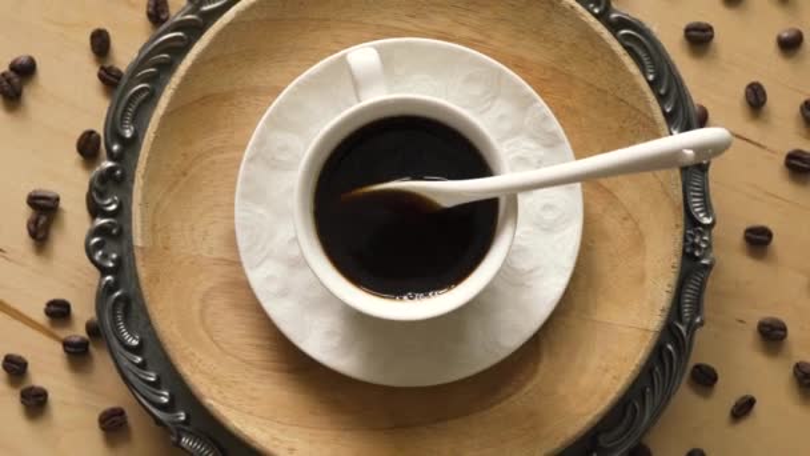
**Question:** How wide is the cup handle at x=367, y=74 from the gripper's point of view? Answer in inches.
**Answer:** 0.4 in

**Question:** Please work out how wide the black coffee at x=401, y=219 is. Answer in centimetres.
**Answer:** 6.8 cm

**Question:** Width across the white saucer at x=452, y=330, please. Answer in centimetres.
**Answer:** 13.2 cm

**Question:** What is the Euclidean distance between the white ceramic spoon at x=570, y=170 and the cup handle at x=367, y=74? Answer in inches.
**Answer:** 3.4 in

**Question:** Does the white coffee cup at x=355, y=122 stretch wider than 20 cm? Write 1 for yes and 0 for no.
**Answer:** 0

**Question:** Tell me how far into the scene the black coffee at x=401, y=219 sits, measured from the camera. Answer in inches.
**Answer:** 23.2 in

